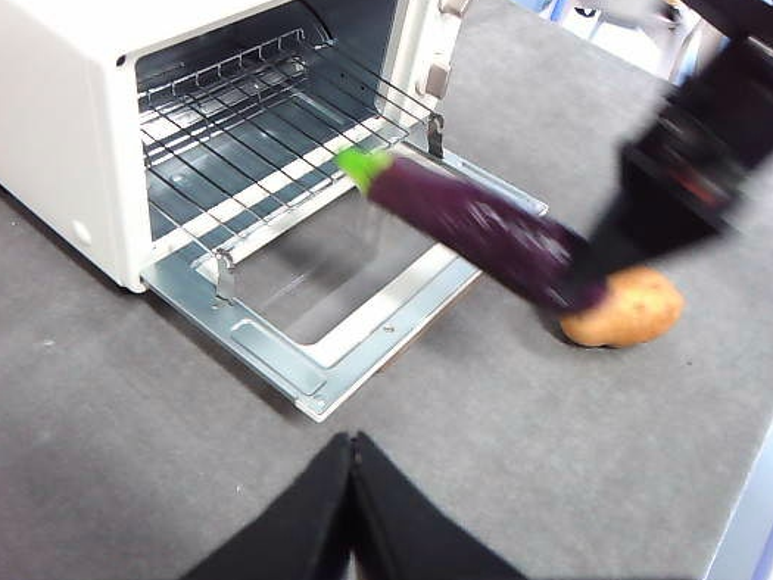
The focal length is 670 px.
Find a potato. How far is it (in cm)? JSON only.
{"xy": [622, 306], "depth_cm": 48.7}
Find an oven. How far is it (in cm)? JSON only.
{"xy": [164, 99], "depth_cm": 57.8}
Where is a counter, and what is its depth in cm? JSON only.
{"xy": [43, 436], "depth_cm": 40.5}
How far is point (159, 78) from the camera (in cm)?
57.3
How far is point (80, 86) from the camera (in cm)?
34.3
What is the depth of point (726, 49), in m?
0.279
